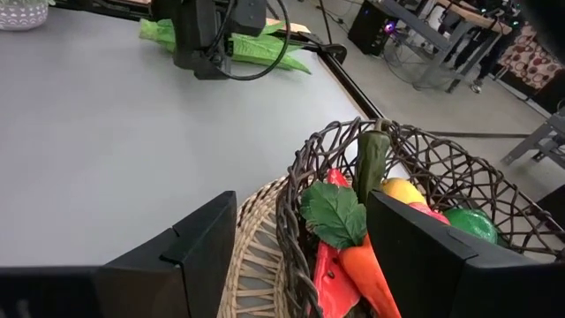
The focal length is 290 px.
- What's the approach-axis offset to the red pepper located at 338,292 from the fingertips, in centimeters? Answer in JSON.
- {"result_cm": 7.6}
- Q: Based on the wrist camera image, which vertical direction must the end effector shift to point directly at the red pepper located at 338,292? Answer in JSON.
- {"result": "down"}
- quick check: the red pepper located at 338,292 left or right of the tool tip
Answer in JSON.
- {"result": "right"}
